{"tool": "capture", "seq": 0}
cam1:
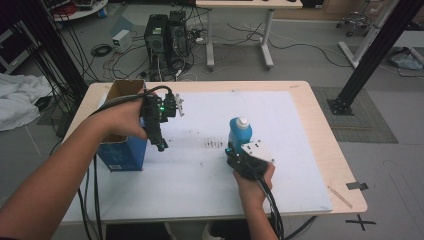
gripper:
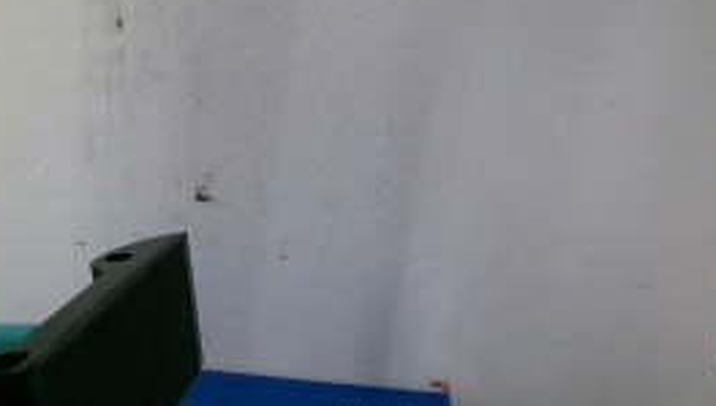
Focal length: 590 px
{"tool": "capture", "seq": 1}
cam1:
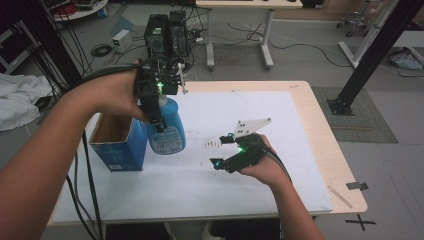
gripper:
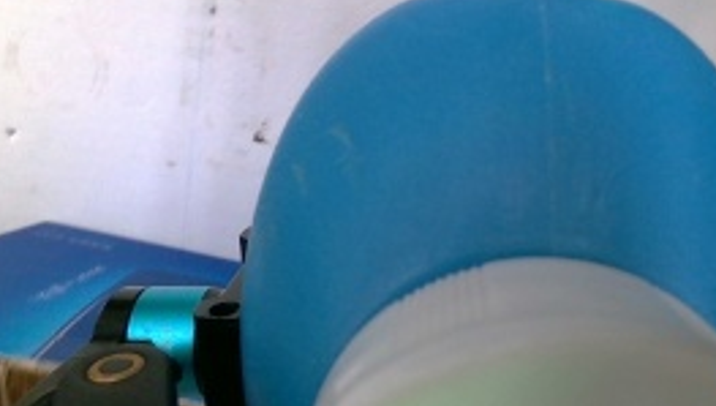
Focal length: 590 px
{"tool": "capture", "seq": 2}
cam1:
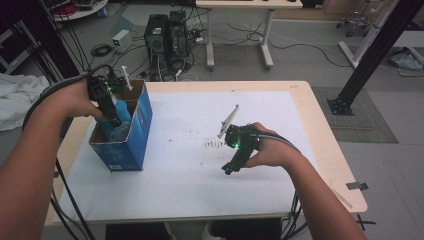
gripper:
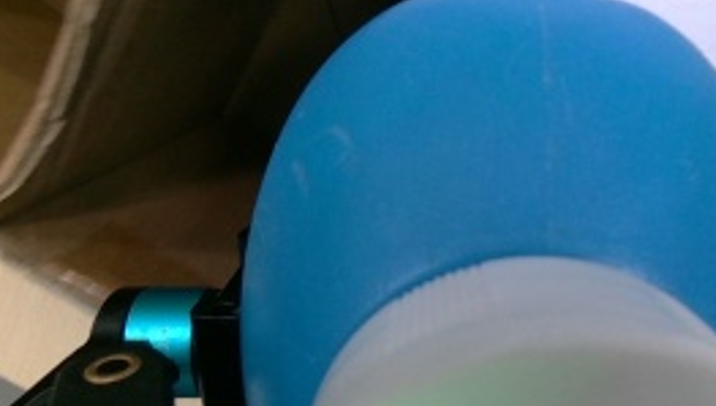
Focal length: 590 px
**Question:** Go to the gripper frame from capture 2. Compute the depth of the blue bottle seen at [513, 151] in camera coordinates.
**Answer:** 0.081m.

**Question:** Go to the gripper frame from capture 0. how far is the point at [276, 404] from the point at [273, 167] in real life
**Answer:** 0.099m.

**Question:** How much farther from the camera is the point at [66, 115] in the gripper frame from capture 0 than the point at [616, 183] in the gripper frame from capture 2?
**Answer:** 0.181m.

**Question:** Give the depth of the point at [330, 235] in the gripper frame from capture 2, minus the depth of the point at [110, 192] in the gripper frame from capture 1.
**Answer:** -0.298m.

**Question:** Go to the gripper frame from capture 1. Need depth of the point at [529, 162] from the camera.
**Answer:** 0.081m.

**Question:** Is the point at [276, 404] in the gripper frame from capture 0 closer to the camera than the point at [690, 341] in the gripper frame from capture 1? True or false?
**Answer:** False.

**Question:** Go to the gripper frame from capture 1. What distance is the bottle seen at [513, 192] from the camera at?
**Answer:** 0.080m.

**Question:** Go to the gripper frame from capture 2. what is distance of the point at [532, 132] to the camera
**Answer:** 0.081m.

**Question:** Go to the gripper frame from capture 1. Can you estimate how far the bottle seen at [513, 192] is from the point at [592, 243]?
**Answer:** 0.013m.

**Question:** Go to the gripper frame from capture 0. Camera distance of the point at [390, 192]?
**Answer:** 0.255m.

